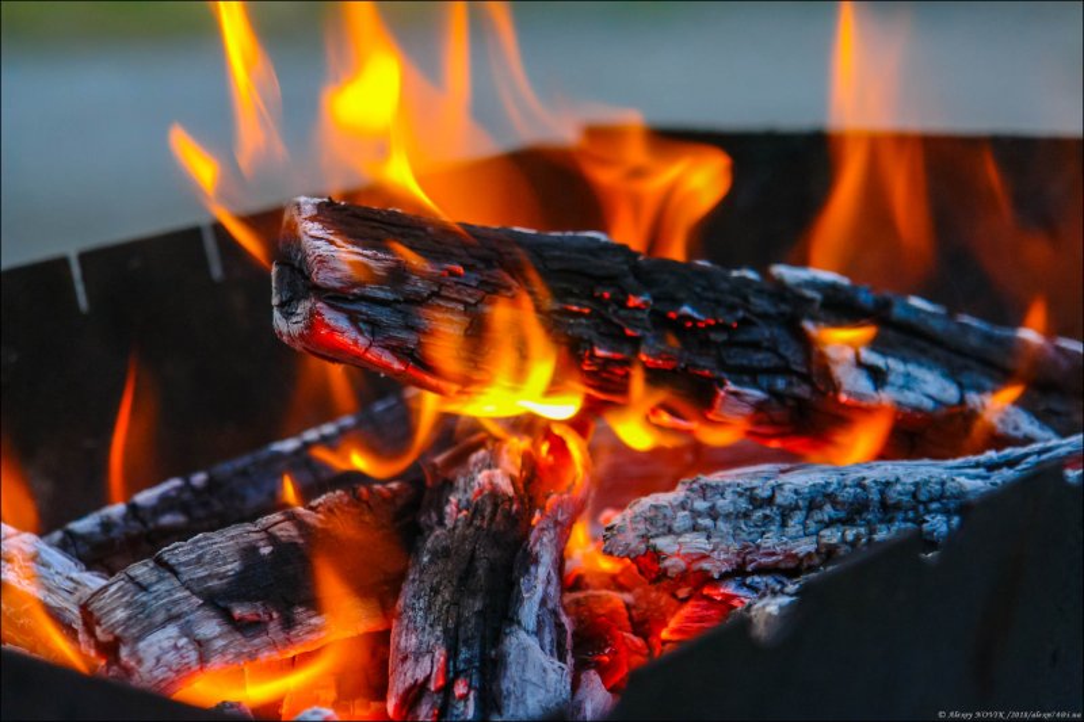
the charred log at (224,492) distance from lens - 0.71 metres
farther object (point (380,19) | point (306,232)) - Point (380,19)
point (565,216) camera depth - 0.89 metres
camera range to point (515,197) - 0.88 metres
3D dist point (565,216) to the charred log at (224,492) - 0.27 metres
